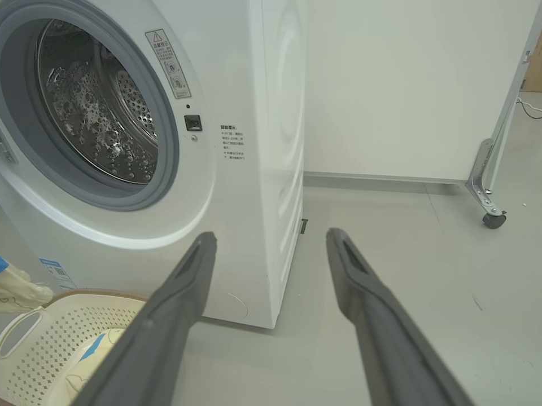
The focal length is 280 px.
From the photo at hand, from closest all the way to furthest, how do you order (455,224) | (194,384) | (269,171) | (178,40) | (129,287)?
1. (178,40)
2. (269,171)
3. (194,384)
4. (129,287)
5. (455,224)

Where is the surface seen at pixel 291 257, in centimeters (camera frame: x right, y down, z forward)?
(5.3, 14.7, 74.4)

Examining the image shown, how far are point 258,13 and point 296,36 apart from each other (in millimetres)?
226

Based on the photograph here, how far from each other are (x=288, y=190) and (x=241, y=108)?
27.2 cm

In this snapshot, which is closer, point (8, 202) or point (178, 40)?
point (178, 40)

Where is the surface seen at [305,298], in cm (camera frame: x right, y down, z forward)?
(8.2, 23.1, 68.0)

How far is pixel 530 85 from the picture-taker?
2.170 m

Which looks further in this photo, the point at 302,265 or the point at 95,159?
the point at 302,265

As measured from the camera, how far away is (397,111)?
875mm

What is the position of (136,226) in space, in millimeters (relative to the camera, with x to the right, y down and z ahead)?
(-251, 44, 523)

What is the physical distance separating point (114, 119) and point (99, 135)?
0.068 meters

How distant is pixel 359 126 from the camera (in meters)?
0.923

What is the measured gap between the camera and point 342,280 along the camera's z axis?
95 mm

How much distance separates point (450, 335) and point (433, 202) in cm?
52.9

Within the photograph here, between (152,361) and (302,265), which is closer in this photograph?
(152,361)

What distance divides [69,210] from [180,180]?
0.281m

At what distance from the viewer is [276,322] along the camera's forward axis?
2.062ft

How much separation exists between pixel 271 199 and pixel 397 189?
0.783 metres

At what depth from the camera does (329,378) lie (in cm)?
52.3

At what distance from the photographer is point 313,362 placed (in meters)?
0.550

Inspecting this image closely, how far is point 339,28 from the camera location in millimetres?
782

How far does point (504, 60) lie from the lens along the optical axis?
750mm

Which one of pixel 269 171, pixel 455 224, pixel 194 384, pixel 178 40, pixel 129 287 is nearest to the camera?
pixel 178 40
